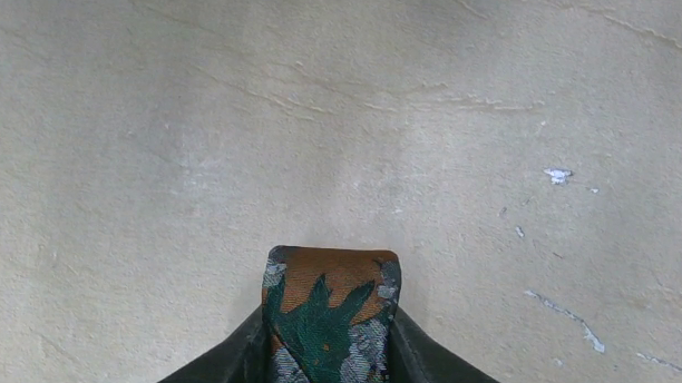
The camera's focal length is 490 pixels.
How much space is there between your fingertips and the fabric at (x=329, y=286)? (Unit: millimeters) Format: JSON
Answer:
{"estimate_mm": 32}
